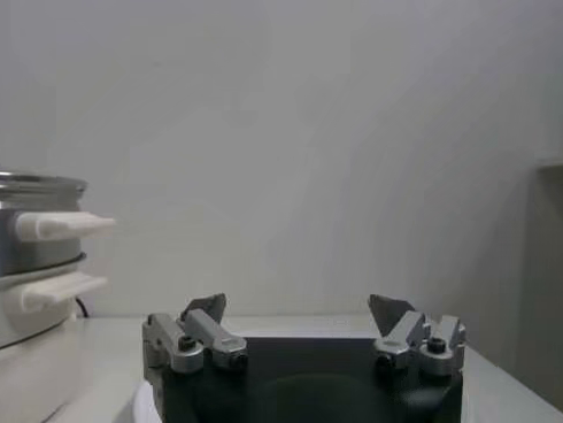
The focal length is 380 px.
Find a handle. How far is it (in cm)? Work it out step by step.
Location: (40, 227)
Opposite edges: (15, 227), (111, 225)
Size in pixels = √((111 - 15)² + (227 - 225)²) = 96 px
Actual size ≈ 8.4 cm
Depth = focal length × actual size / size in pixels = 380 × 8.4 / 96 = 33.2 cm
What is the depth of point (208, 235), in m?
0.698
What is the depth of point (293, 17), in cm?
68.8
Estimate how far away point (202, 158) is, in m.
0.693
